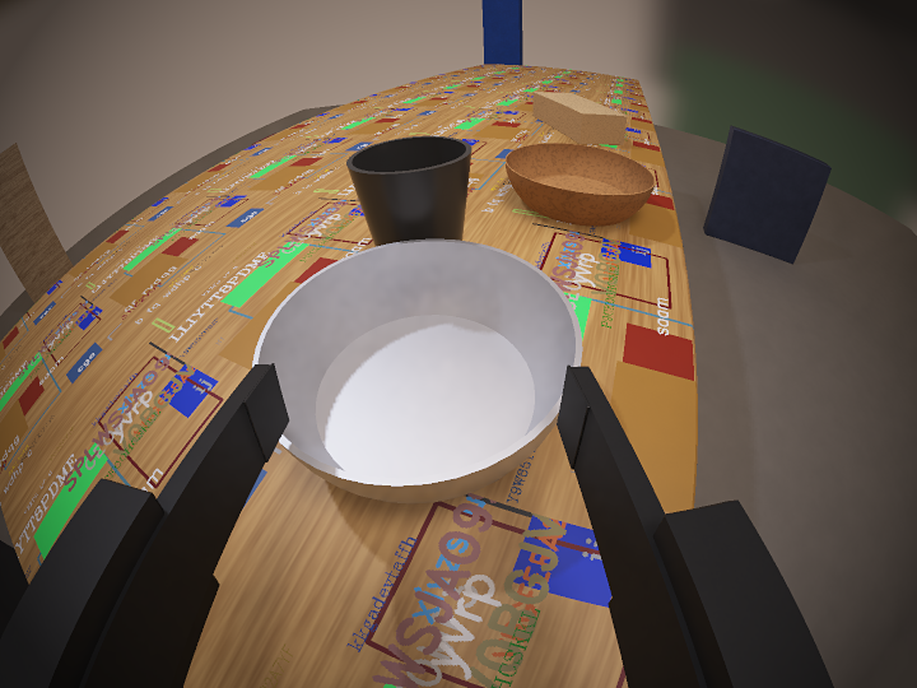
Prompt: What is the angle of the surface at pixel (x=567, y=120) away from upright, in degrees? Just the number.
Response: 0

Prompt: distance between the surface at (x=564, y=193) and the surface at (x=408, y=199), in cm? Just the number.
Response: 13.1

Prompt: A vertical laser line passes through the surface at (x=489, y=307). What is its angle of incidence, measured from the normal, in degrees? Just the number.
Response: 66

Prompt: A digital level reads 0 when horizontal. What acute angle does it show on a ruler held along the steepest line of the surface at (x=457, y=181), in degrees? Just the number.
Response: 82

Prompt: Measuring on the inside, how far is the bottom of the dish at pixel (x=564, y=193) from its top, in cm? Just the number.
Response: 3.0

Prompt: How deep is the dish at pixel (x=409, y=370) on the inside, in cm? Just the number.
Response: 3.9

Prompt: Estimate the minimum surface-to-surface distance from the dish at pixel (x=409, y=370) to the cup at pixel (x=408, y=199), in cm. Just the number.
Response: 0.9

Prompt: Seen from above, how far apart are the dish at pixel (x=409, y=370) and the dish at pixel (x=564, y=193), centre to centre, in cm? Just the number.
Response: 23.9

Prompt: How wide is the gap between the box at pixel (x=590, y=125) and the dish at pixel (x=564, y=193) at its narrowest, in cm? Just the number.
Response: 12.7

